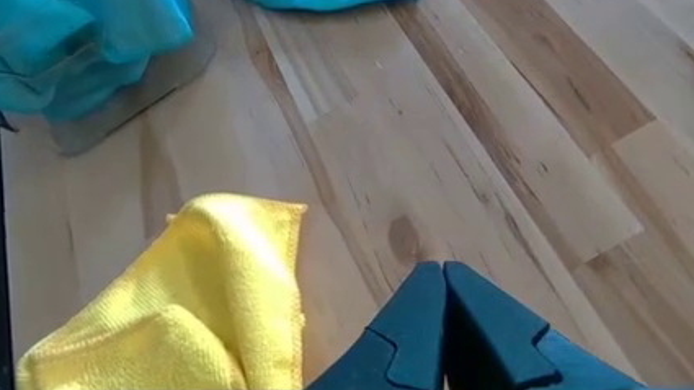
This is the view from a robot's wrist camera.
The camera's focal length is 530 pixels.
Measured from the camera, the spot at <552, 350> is 6.6 cm away.
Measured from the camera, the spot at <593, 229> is 26.1 cm away.
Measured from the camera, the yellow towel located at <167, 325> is 27.4 cm away.
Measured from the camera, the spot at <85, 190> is 39.3 cm away.
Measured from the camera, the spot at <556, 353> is 6.5 cm away.
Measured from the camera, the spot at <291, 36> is 39.4 cm away.
